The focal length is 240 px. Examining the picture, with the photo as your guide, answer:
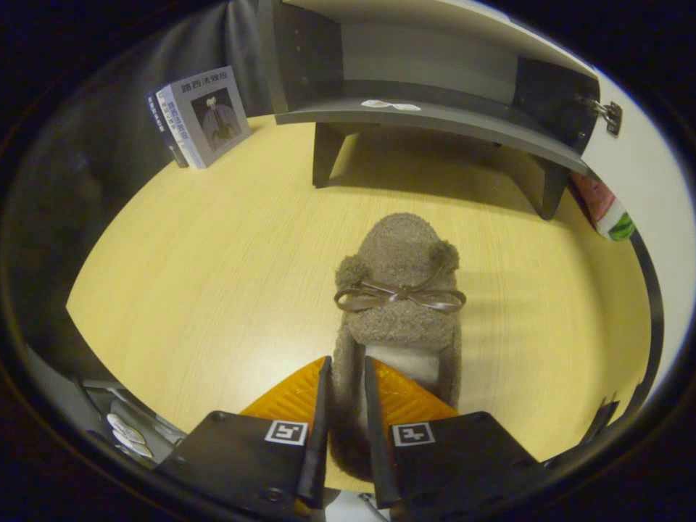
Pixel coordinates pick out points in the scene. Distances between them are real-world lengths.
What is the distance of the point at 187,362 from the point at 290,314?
0.119 meters

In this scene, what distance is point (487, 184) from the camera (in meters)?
0.254

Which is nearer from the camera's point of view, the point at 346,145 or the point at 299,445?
the point at 299,445

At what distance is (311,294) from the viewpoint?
0.191m

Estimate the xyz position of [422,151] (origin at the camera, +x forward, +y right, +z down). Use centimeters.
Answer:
(30.0, 10.5, -18.3)

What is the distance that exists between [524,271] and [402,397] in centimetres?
18.1

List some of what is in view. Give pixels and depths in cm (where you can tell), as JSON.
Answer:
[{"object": "fuzzy brown slipper", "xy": [399, 290]}, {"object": "shoe cabinet", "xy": [425, 109], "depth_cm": 17.2}, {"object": "metal hinge", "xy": [606, 112]}]

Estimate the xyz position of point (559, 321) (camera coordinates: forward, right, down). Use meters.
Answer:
(0.149, 0.197, 0.062)

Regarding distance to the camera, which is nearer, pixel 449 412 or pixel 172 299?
pixel 449 412

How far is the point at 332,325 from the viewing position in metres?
0.175

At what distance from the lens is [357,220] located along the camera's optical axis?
0.757 feet

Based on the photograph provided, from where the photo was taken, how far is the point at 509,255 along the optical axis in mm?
193

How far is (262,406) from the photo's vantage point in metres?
0.082

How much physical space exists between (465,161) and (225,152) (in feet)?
1.350

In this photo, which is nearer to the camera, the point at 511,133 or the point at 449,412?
the point at 449,412

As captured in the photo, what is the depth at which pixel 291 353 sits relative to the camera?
16.4cm

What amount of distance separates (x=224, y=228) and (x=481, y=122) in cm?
29.8

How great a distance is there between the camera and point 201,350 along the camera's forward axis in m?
0.169
